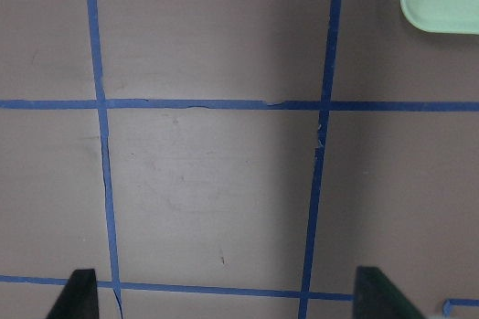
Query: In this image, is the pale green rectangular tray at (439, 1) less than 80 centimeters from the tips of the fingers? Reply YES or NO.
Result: YES
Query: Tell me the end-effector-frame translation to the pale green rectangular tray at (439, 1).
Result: right 21.3 centimeters, then up 14.8 centimeters, then forward 28.3 centimeters
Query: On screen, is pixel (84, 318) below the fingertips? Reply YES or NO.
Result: YES
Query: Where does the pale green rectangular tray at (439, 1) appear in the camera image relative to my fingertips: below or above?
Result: above
